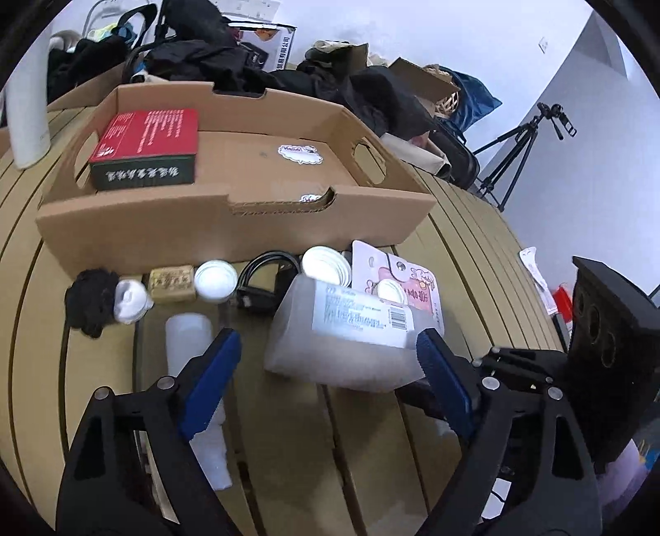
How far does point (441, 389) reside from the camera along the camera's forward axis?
8.0cm

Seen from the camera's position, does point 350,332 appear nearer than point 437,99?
Yes

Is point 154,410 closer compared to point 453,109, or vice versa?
point 154,410

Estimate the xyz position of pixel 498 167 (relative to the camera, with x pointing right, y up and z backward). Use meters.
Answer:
(0.808, 0.451, -0.941)

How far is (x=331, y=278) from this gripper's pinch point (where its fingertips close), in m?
0.06

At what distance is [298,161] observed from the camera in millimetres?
292

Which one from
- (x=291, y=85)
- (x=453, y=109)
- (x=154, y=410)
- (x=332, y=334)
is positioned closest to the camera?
(x=154, y=410)

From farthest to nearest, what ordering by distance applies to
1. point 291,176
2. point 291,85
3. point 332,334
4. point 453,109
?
point 453,109
point 291,85
point 291,176
point 332,334

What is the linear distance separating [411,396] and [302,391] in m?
0.07

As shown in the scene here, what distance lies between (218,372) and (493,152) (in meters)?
1.57

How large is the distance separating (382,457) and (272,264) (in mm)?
163

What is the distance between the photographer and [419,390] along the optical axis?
135mm

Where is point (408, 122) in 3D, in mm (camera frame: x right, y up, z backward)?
(161, 280, -432)

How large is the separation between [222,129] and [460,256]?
37.1 centimetres

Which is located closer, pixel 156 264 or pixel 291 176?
pixel 156 264

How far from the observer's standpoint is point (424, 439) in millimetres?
152

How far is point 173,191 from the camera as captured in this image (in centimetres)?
10.8

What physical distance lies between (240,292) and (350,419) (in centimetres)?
11.0

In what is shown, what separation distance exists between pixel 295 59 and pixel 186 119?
68.3cm

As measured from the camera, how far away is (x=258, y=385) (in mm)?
137

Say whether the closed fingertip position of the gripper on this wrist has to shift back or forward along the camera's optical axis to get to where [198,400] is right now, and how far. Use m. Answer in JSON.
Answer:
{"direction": "back", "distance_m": 0.060}

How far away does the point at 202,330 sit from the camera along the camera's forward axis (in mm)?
122

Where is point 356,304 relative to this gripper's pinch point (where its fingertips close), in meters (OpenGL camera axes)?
(0.014, 0.015, 0.012)

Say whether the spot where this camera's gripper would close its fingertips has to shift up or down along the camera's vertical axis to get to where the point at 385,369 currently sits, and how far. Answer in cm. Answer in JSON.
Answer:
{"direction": "down", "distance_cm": 2.1}

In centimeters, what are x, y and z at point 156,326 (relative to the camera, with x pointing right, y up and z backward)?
(-10.6, -3.9, -12.9)

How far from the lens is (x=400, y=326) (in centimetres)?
12.1

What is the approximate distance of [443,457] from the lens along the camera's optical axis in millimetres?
145
